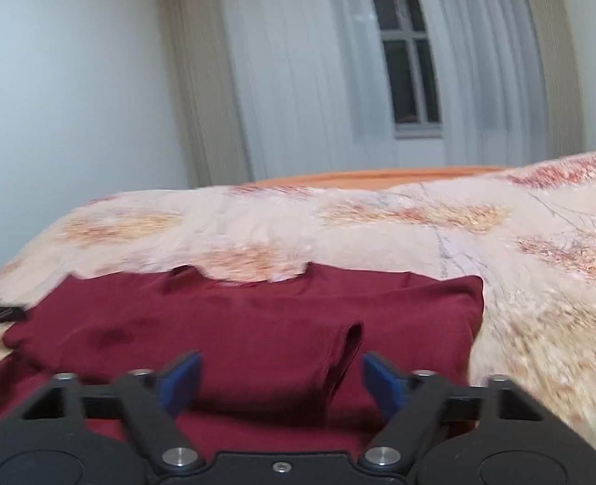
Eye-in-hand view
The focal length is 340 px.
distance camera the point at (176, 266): 0.44 m
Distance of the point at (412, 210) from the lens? 0.48 m
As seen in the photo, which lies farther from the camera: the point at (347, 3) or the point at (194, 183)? the point at (194, 183)
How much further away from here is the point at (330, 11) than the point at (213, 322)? 1.86 m
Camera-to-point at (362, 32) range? 2.15 m
